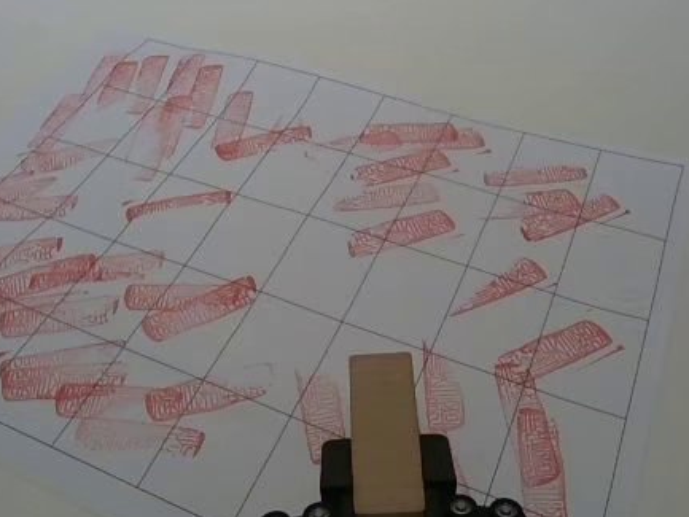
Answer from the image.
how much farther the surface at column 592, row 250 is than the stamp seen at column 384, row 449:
78 mm.
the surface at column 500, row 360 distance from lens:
212 mm.
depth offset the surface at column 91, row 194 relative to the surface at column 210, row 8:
-72 mm.
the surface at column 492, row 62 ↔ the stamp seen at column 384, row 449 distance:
213 mm.
